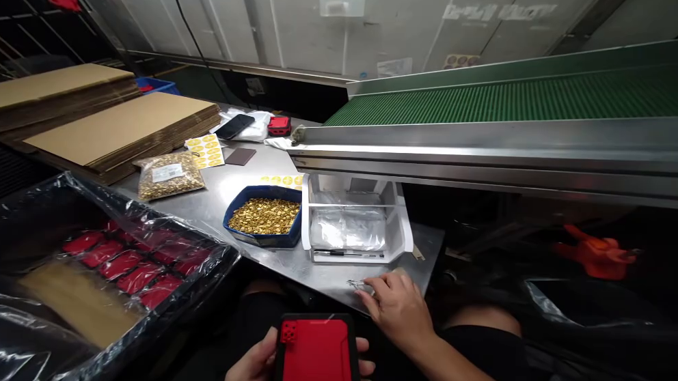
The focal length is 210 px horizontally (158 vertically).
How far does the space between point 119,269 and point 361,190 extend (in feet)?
2.199

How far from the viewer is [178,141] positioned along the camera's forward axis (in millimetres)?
701

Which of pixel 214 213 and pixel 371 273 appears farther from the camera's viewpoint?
pixel 214 213

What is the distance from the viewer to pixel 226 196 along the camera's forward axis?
0.559 meters

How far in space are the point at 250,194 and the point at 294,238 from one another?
186 millimetres

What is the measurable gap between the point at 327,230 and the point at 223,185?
0.366 meters

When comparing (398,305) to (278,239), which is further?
(278,239)

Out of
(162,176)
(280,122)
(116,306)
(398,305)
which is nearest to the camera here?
(398,305)

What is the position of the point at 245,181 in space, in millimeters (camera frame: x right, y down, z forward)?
(-280, -33, 610)

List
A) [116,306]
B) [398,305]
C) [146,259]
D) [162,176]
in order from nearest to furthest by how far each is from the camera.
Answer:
[398,305] → [116,306] → [146,259] → [162,176]

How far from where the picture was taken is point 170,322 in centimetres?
28.8

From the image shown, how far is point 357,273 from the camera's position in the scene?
42.2 cm

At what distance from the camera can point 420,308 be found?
0.301m

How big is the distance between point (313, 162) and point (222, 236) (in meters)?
0.297

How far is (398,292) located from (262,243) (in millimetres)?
281

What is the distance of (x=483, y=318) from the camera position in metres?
0.400

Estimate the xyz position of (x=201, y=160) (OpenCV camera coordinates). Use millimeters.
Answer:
(-453, -130, 662)

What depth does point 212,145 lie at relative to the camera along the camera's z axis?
0.690 m

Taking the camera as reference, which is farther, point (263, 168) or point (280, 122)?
point (280, 122)

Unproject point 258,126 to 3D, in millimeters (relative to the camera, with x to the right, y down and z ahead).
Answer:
(-288, -295, 750)

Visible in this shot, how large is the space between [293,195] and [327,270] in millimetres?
239

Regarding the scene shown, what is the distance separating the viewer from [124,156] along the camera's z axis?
1.892 ft

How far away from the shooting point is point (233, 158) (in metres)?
0.679
